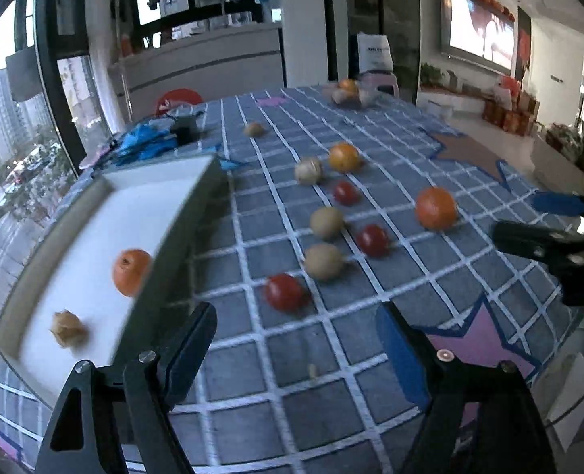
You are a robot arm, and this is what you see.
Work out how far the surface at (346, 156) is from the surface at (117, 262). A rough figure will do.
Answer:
237 millimetres.
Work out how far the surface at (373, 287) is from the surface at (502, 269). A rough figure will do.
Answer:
125 millimetres.
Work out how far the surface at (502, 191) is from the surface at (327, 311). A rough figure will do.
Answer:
280 millimetres.
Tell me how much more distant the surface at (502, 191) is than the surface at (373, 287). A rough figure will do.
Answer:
68 millimetres.
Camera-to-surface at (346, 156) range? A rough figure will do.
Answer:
252 millimetres.
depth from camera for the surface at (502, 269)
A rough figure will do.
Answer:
155 millimetres.
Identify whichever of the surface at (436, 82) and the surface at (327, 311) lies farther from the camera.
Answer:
The surface at (436, 82).
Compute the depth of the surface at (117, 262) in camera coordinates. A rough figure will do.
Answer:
153 millimetres.
